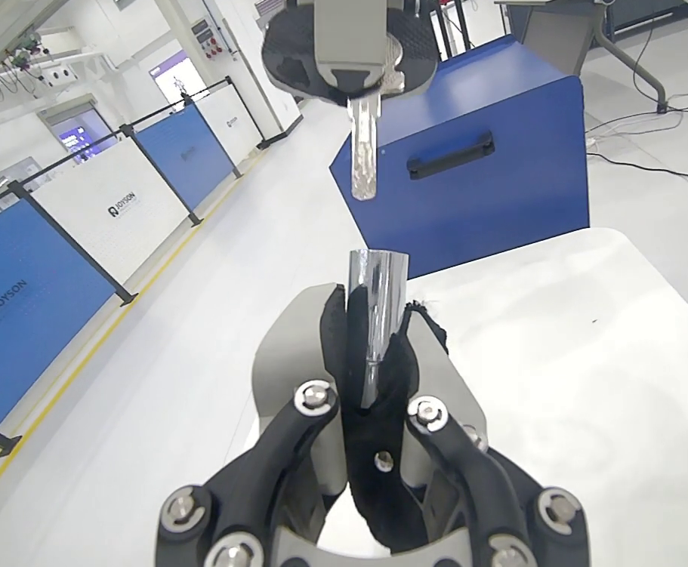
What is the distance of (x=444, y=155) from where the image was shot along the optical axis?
602 mm

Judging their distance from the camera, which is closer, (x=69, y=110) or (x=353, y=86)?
(x=353, y=86)

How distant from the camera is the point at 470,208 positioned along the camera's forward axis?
2.102ft

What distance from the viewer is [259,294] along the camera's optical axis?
2.311m

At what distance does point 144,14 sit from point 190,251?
3.876 m

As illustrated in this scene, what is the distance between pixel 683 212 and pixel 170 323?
2.898 meters

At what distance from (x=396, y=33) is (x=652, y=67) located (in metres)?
3.501

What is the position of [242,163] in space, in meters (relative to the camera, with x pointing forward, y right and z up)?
(5.970, -1.569, 1.861)

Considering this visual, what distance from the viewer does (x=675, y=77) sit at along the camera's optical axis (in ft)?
7.143

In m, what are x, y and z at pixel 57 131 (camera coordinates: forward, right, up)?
(5.006, -3.729, 1.978)

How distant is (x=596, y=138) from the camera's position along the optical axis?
2024mm

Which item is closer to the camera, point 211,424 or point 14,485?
point 211,424

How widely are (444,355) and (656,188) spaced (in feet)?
6.443

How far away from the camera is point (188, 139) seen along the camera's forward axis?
4722 mm

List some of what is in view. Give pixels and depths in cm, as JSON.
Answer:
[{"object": "key", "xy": [365, 154], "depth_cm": 12.4}, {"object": "silver cylinder", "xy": [377, 295], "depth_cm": 11.4}]

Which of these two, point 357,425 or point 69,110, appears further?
point 69,110

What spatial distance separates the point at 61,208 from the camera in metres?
3.056

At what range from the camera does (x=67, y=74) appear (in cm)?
518.6
